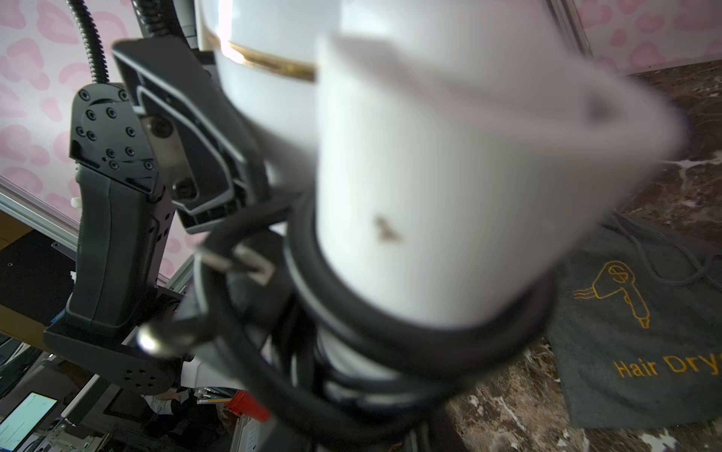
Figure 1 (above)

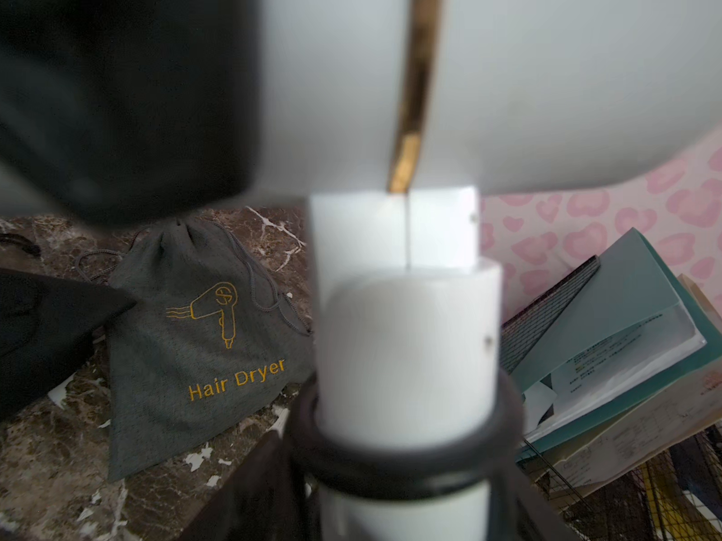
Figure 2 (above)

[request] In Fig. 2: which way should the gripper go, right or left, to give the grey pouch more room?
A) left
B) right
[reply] B)
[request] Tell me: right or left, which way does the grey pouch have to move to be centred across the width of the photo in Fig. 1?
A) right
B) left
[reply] B)
